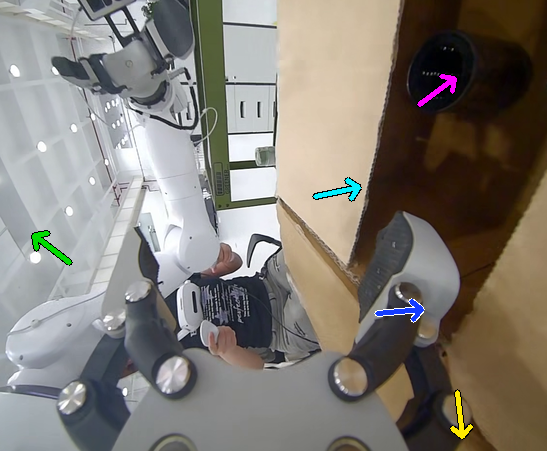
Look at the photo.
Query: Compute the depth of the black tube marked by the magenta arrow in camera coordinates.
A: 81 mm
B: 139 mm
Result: B
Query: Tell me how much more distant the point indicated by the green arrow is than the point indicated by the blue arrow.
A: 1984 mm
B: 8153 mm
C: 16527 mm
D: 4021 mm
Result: D
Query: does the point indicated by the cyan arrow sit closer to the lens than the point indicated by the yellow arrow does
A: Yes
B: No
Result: B
